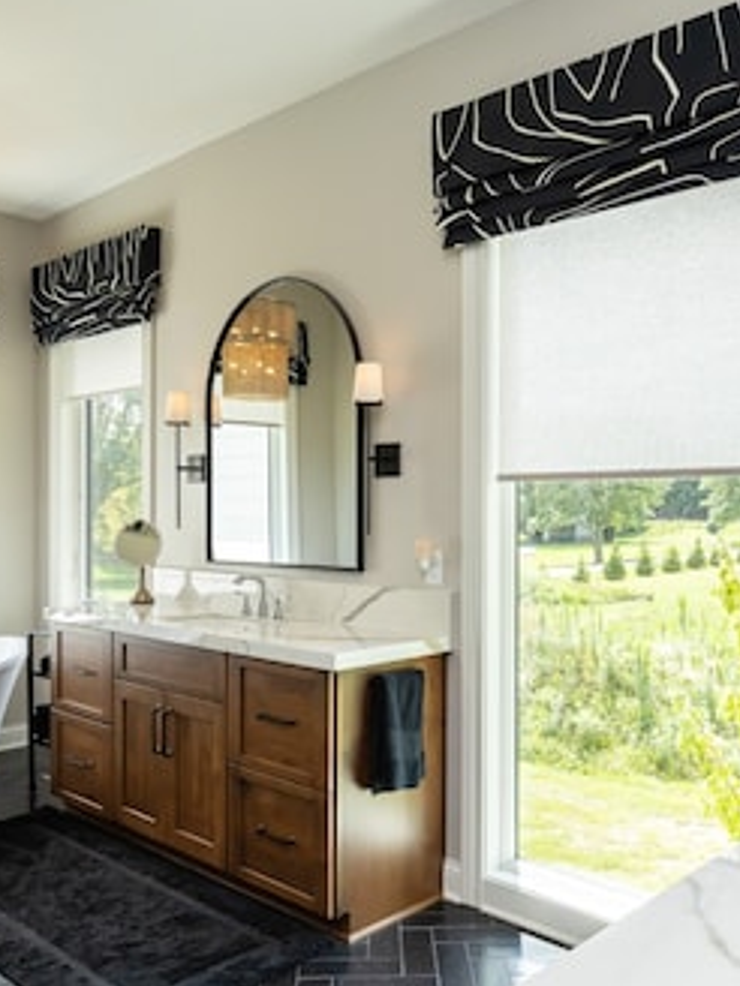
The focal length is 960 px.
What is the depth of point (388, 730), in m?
3.031
